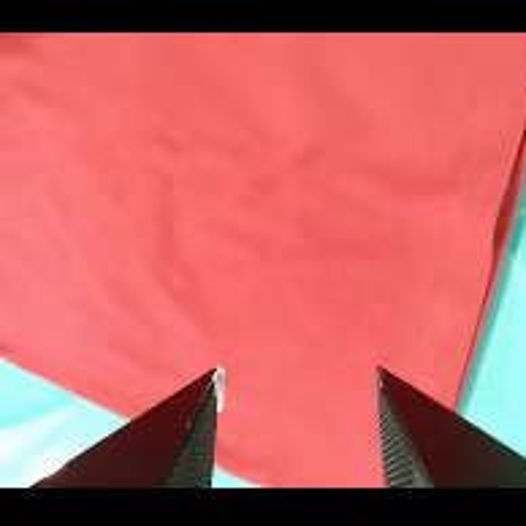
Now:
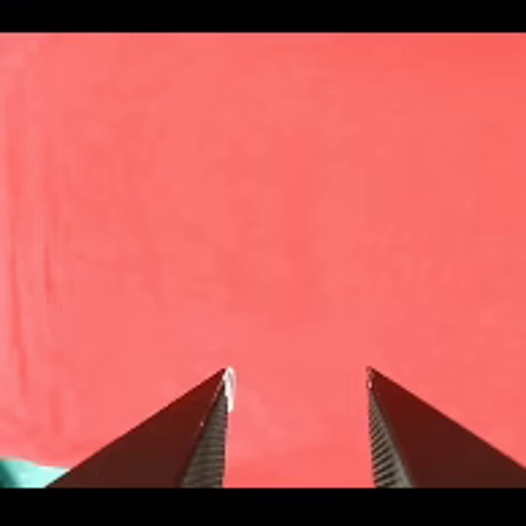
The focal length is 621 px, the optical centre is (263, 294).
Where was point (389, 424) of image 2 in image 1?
on the gripper
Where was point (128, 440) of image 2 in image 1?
on the gripper
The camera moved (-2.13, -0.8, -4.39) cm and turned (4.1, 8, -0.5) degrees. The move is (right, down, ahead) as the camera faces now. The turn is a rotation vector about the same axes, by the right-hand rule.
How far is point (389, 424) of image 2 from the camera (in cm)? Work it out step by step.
In image 1: it moves with the camera, so can't triangulate
Depth by eye ≈ 13.5 cm
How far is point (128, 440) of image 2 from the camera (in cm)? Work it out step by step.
In image 1: it moves with the camera, so can't triangulate
Depth by eye ≈ 12.1 cm
